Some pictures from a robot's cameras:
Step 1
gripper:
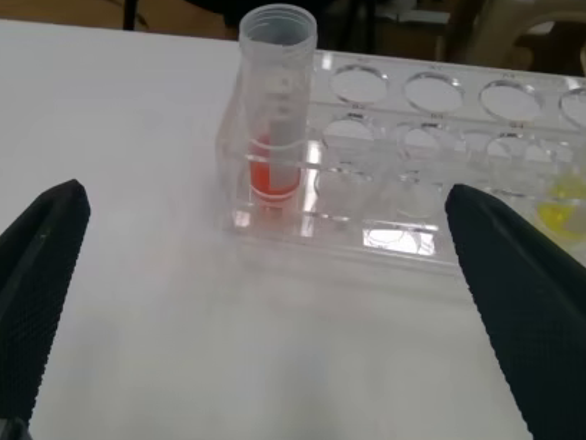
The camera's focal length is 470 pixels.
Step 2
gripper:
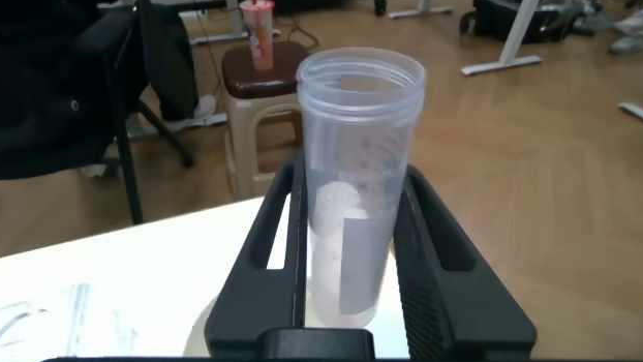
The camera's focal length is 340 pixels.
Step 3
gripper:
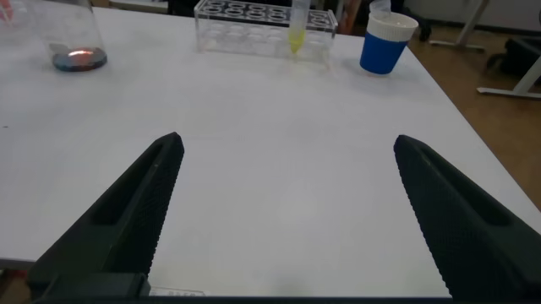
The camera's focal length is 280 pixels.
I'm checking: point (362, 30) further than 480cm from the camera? Nope
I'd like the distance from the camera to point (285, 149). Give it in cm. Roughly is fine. 33cm
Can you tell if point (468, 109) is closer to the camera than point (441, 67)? Yep
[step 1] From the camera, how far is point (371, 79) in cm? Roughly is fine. 25cm
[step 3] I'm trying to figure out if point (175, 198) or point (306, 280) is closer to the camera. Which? Point (306, 280)
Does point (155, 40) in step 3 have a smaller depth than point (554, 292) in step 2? Yep
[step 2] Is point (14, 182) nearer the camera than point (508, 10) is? Yep
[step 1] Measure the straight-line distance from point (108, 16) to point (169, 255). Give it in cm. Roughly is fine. 162cm
